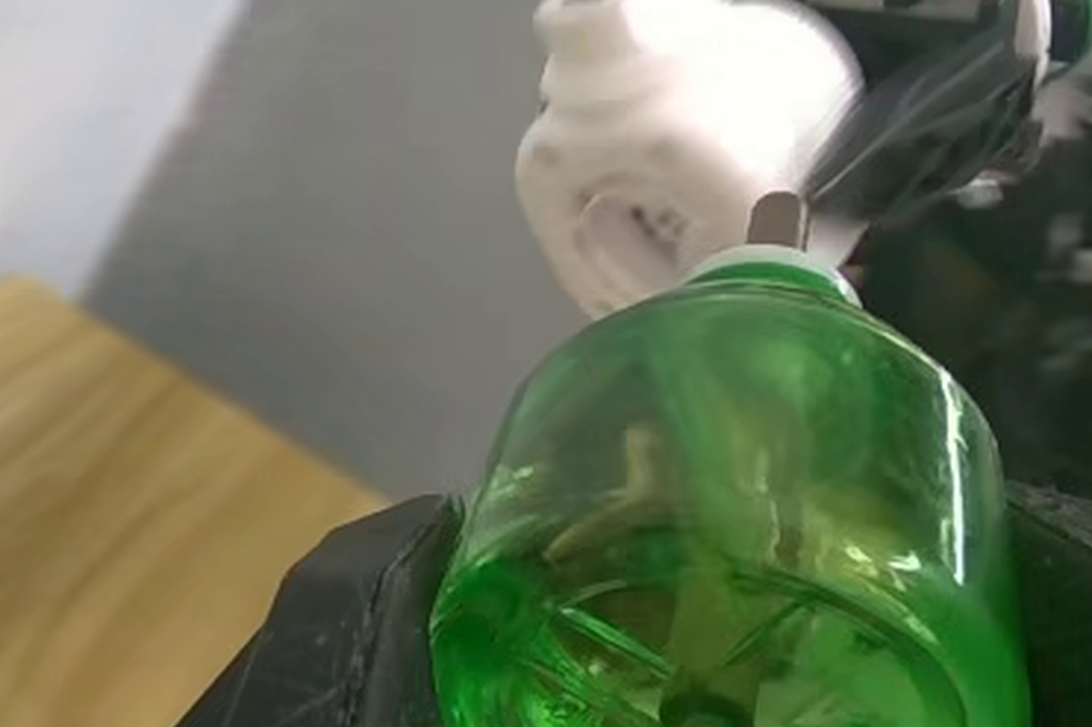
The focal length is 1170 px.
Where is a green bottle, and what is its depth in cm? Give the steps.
Pixel: (728, 619)
Edge pixels: (436, 605), (1006, 536)
Span in pixels = sqrt((1006 - 436)^2 + (605 - 536)^2) = 574 px
Physical span: about 4.1 cm
Distance = focal length * physical span / span in pixels = 1170 * 4.1 / 574 = 8.4 cm
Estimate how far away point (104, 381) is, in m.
0.507
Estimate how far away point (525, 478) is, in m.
0.085
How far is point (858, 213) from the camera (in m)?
0.197
